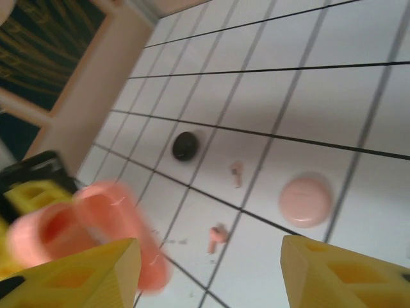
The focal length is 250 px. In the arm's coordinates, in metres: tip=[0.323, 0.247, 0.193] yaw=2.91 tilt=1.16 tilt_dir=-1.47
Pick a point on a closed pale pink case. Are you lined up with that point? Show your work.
Closed pale pink case: pixel (305, 201)
Spot straight below the gripper: (339, 290)
Offset right in the image ≈ -0.003 m
Offset up in the image ≈ 0.074 m
Image right, in the arm's axes = (cos(yaw), sin(yaw)) = (cos(2.91), sin(2.91)) = (-0.973, 0.230)
Image up, in the arm's axes = (-sin(yaw), cos(yaw)) = (-0.230, -0.973)
Move = offset right × image right + offset up × image up = -0.003 × (-0.973, 0.230) + 0.074 × (-0.230, -0.973) = (-0.014, -0.073) m
Goal = tip + move = (0.323, 0.247) + (-0.014, -0.073) = (0.309, 0.174) m
Length of the move = √((-0.014)² + (-0.073)²) = 0.074 m
Lined up (within 0.02 m)? 0.074 ≥ 0.02, so no
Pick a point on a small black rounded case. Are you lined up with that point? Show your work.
Small black rounded case: pixel (184, 146)
Spot straight below the gripper: (339, 290)
Offset right in the image ≈ -0.161 m
Offset up in the image ≈ 0.208 m
Image right, in the arm's axes = (cos(yaw), sin(yaw)) = (cos(2.91), sin(2.91)) = (-0.973, 0.230)
Image up, in the arm's axes = (-sin(yaw), cos(yaw)) = (-0.230, -0.973)
Move = offset right × image right + offset up × image up = -0.161 × (-0.973, 0.230) + 0.208 × (-0.230, -0.973) = (0.109, -0.239) m
Goal = tip + move = (0.323, 0.247) + (0.109, -0.239) = (0.432, 0.008) m
Length of the move = √(0.109² + (-0.239)²) = 0.263 m
Lined up (within 0.02 m)? 0.263 ≥ 0.02, so no
